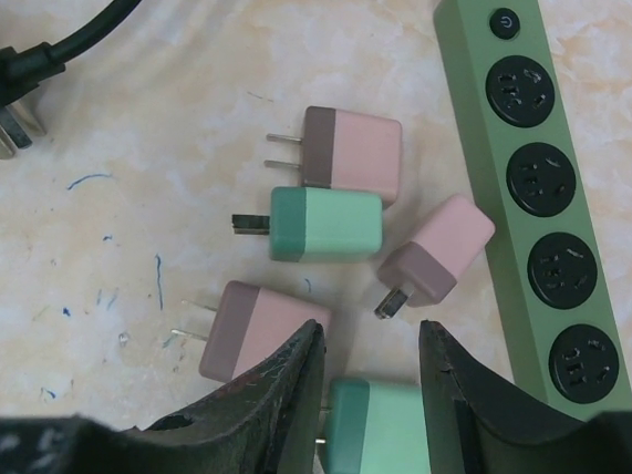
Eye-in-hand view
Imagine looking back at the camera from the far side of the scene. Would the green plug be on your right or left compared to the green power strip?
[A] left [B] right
B
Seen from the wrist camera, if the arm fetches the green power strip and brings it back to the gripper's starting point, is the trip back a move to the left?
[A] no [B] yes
B
